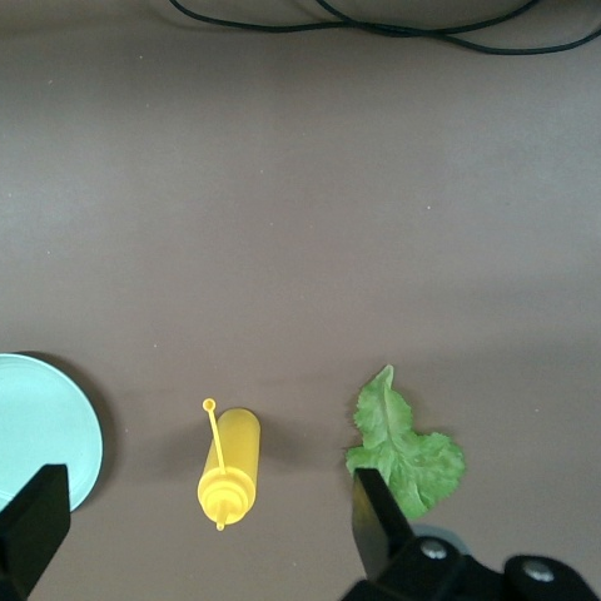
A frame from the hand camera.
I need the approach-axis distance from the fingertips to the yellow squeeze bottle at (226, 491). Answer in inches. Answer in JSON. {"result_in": 8.1}
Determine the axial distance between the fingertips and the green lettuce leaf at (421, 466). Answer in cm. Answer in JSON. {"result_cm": 33.3}
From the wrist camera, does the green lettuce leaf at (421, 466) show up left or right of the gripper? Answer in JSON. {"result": "right"}
